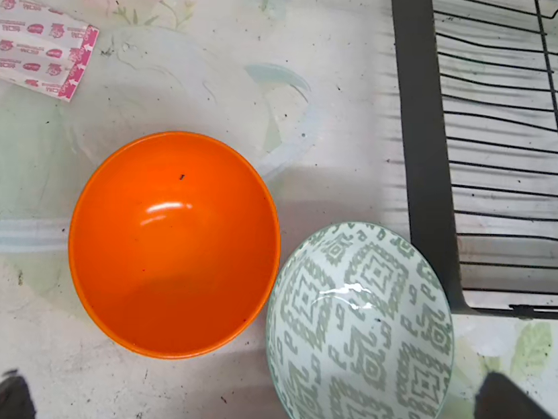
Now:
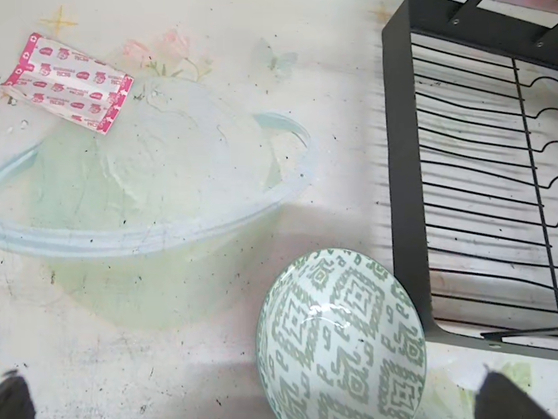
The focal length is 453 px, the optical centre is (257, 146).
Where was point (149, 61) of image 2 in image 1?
[116, 7]
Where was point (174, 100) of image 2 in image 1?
[150, 53]
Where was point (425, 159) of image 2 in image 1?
[443, 109]
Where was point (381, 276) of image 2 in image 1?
[406, 253]
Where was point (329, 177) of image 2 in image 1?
[334, 135]
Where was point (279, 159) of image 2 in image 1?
[277, 118]
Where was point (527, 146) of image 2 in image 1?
[549, 87]
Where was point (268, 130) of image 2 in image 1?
[263, 83]
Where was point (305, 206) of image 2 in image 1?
[309, 171]
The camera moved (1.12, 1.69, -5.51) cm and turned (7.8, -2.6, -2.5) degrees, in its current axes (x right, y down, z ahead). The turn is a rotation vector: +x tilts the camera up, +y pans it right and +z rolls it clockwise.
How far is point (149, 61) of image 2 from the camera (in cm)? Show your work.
Match in image 1: (116, 7)
Lens distortion: small, but non-square pixels can throw off triangulation
Estimated depth ≈ 40.0 cm
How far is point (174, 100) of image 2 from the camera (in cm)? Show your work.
Match in image 1: (150, 53)
Lens distortion: small, but non-square pixels can throw off triangulation
Estimated depth ≈ 39.2 cm
